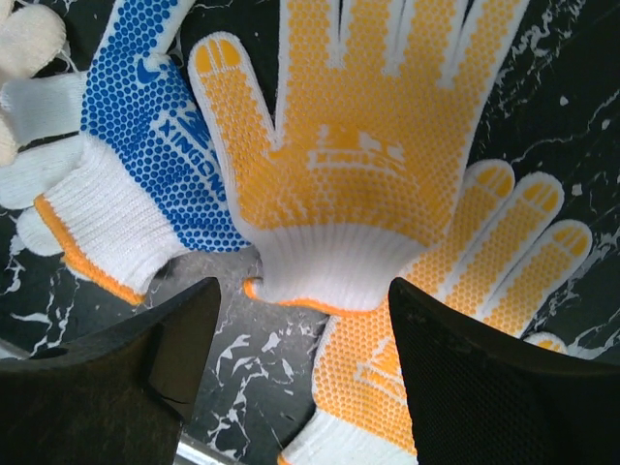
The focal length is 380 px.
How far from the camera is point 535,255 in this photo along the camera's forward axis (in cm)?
21.1

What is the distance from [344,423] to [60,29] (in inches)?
10.29

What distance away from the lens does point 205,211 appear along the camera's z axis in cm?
19.0

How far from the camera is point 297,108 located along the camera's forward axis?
0.192 metres

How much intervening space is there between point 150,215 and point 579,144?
0.749 feet

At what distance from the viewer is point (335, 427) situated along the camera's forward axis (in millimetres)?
227

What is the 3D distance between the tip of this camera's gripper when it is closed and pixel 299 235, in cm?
2.8

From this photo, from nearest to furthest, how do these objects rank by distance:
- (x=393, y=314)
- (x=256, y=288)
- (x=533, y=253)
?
(x=393, y=314) → (x=256, y=288) → (x=533, y=253)

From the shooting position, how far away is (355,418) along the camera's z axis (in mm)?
224

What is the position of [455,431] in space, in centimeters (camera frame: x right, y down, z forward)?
(3.3, 4.4, 8.5)

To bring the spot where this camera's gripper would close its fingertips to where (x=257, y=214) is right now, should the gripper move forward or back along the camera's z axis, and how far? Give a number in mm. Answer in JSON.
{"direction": "forward", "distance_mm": 23}

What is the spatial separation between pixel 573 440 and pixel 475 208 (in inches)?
6.59

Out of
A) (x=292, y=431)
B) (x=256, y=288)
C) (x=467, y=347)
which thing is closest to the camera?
(x=467, y=347)

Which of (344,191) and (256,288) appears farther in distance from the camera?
(256,288)

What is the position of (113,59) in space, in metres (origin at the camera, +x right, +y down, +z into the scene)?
(-0.095, -0.085, 0.181)

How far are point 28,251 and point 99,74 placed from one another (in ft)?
0.370

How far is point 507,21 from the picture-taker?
7.25 inches

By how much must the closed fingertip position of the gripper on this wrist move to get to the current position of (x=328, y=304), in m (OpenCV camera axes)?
(0.012, 0.016, 0.048)

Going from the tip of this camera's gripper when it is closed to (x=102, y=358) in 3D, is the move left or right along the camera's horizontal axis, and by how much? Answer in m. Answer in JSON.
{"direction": "left", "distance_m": 0.037}

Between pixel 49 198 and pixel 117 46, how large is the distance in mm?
82

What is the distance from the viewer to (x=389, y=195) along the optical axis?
17.1cm

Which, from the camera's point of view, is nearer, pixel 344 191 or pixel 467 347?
pixel 467 347

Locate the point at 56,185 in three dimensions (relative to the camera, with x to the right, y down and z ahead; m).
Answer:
(-0.128, -0.026, 0.190)

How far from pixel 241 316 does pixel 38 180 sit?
132mm

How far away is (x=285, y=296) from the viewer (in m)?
0.188

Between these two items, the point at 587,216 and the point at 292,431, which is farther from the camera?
the point at 292,431

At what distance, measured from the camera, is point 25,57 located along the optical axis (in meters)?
0.186
